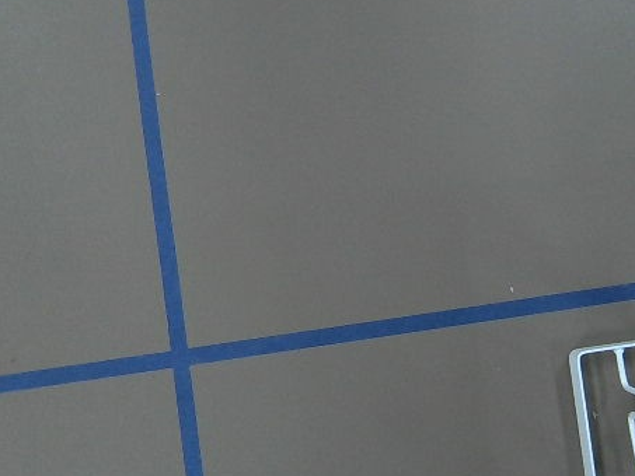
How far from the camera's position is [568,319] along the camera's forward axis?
38.3cm

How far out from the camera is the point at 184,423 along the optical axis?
0.391m

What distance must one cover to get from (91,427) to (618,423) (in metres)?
0.313

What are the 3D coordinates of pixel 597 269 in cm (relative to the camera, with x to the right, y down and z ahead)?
(17.0, 1.9, 38.5)

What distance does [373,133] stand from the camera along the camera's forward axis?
0.401m

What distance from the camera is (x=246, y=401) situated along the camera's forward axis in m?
0.390

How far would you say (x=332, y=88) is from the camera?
406 mm

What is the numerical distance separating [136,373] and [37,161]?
144mm

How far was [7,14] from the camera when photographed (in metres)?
0.421

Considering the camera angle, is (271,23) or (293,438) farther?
(271,23)

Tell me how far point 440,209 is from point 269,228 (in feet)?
0.345

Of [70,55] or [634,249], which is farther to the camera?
[70,55]

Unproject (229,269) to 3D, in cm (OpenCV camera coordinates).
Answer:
(-5.3, 1.9, 39.8)

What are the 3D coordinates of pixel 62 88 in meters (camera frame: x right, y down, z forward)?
(-0.157, -0.092, 0.414)

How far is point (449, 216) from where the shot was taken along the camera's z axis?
0.394 metres

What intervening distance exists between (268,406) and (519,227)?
186mm

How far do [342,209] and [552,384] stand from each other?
16.4cm

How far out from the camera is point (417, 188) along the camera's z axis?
15.61 inches

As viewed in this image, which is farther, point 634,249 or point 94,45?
point 94,45

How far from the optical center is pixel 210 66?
16.18 inches

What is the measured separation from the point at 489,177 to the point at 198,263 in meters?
0.186
